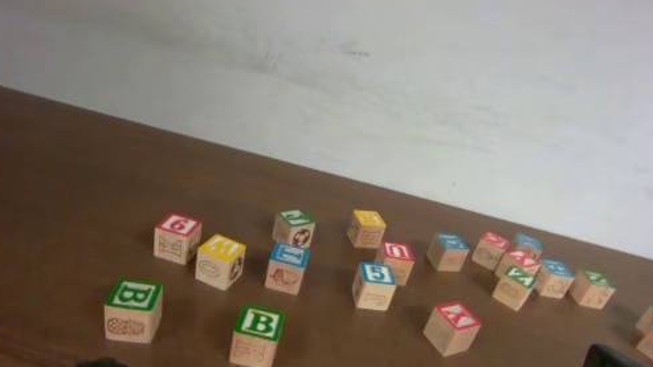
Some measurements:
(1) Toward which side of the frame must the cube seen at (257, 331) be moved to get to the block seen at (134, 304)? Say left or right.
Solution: Left
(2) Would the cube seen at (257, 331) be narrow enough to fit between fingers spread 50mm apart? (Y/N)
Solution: Y
